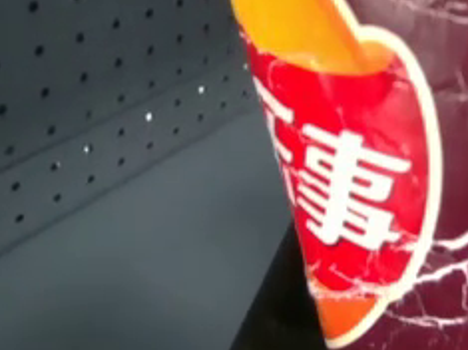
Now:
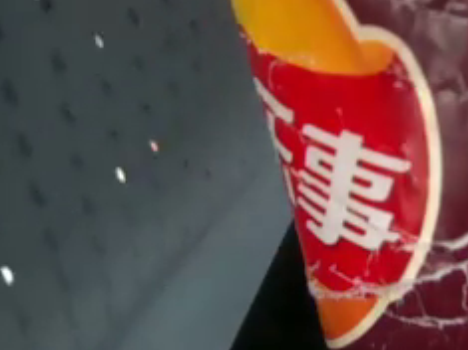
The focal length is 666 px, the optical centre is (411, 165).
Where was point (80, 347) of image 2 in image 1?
[91, 186]
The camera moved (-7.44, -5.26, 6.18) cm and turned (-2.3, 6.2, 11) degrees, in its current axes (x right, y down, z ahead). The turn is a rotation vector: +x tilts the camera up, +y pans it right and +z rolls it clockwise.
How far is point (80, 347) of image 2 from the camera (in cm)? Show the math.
Same point in image 1: (91, 186)
Lens distortion: small
With the camera's turn undone = (91, 186) rotated by (2.3, -6.2, -11) degrees = (7, 231)
Disparity in y = 231 − 347 = -116 px
Pixels from centre = 231 − 165 = 66 px
Depth = (focal length × move down − pixels from centre × move ahead) ÷ disparity = (666 × (-5.26) − 66 × 6.18) ÷ (-116) = (-3503.16 − 407.88) ÷ (-116) = -3911.04 ÷ (-116) = 33.7 cm
